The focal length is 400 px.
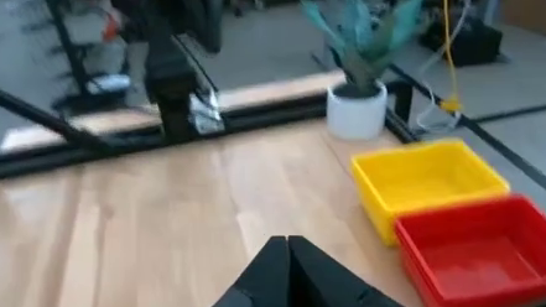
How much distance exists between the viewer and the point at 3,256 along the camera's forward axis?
1.684ft

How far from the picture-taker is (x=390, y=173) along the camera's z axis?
1.817ft

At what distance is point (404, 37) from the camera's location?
61.9 cm

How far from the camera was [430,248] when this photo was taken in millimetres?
464

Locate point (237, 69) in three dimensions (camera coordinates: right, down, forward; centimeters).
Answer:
(-27.5, -62.5, 308.3)

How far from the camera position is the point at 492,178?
0.485 m

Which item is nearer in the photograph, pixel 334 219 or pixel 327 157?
pixel 334 219

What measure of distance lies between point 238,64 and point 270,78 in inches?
15.43

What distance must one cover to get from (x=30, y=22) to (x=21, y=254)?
239.8 cm

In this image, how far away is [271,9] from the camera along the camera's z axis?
4367mm

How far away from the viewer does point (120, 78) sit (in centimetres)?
276.7

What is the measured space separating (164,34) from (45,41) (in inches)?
89.09

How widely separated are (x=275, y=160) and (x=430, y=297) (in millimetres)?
335

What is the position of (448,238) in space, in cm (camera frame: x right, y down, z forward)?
(19.9, 9.7, 46.3)

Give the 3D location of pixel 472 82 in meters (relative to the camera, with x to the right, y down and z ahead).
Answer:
(1.253, -0.443, 2.657)

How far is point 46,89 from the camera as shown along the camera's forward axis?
293.2 cm

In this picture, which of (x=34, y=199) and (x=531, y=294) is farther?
(x=34, y=199)

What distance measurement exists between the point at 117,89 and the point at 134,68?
419mm

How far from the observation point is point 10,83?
310.0 cm

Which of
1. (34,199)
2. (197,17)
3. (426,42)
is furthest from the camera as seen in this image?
(426,42)

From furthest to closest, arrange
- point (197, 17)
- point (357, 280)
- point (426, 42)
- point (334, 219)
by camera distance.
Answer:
point (426, 42) → point (334, 219) → point (197, 17) → point (357, 280)

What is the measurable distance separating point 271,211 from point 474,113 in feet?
6.941

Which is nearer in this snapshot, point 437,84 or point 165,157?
point 165,157
